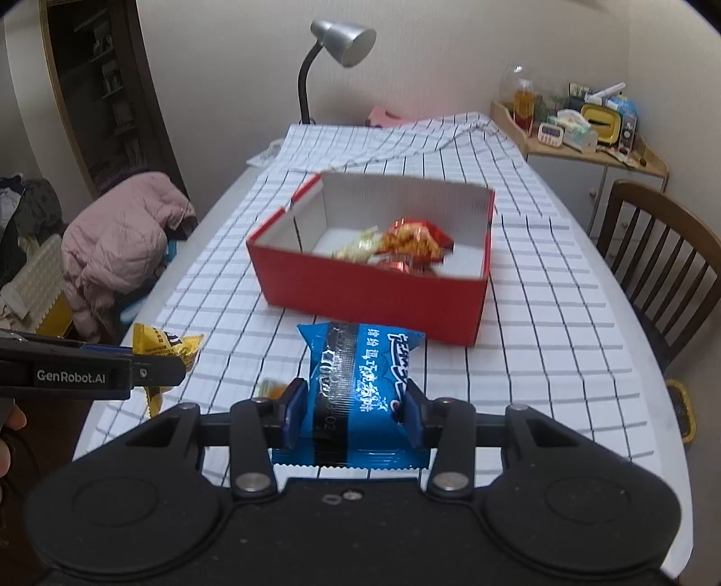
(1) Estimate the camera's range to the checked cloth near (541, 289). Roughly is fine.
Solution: 436 millimetres
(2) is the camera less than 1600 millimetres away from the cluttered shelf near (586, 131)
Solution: yes
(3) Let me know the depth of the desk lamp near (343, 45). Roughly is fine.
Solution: 671 millimetres
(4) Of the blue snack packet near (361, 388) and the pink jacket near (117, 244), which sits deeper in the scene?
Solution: the pink jacket
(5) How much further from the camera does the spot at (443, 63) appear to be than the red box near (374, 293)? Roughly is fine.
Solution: 526 millimetres
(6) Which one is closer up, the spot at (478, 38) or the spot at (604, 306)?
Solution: the spot at (604, 306)
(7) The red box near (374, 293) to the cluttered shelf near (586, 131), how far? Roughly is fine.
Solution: 918 millimetres
